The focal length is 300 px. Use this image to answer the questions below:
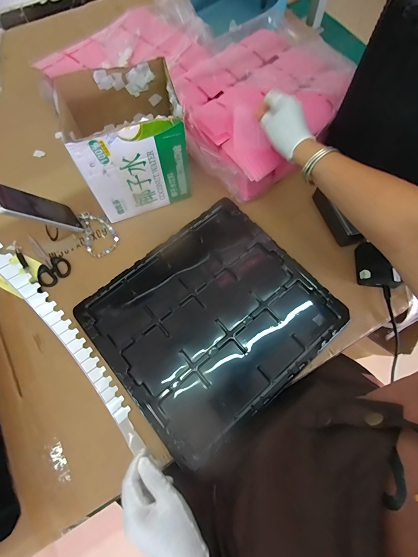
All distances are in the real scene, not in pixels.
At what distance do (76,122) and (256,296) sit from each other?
45.8 centimetres

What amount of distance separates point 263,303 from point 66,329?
13.40 inches

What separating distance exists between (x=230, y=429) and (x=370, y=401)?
0.737ft

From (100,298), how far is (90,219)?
0.181 meters

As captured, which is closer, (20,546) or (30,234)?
(20,546)

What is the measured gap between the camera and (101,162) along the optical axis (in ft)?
1.554

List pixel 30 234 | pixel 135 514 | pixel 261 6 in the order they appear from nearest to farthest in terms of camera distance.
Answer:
pixel 135 514 → pixel 30 234 → pixel 261 6

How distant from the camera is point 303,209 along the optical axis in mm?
599

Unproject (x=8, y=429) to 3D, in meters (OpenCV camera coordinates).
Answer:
(-0.324, 0.245, 0.478)

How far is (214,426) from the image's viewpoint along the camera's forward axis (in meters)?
0.461

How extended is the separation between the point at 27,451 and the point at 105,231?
401 millimetres

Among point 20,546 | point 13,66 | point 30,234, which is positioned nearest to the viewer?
point 20,546

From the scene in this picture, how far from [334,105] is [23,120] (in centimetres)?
72.9

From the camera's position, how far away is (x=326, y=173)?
0.449 meters

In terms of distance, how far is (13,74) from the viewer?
0.756 m

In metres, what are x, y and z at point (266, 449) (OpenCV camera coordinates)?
(0.073, 0.215, 0.372)

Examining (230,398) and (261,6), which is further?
(261,6)

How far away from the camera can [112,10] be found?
35.31 inches

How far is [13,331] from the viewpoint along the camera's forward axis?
0.537m

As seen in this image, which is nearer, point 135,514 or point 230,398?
point 135,514

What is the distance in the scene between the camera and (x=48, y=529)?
1.387ft

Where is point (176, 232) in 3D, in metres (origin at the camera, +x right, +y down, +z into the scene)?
(-0.064, -0.091, 0.583)

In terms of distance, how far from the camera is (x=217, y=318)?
528mm
